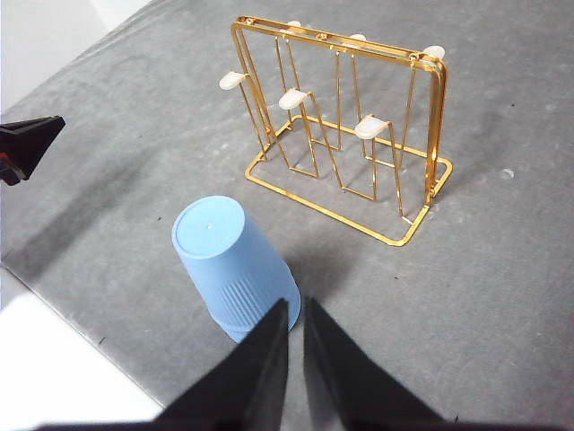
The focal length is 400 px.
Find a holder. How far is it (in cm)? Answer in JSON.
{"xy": [369, 128], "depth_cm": 32.6}
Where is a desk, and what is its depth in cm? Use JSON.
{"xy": [502, 297], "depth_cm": 36.3}
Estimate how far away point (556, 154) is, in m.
0.439
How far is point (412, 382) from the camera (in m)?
0.339
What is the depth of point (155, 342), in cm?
41.2
